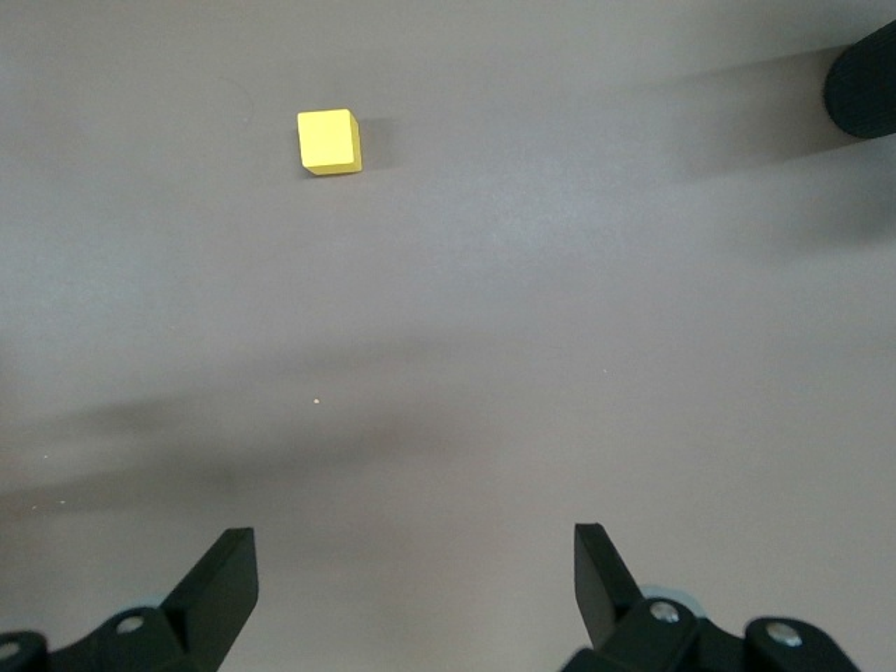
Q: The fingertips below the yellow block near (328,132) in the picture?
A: yes
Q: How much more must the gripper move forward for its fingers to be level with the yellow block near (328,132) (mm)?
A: 365 mm
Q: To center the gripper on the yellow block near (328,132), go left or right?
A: left
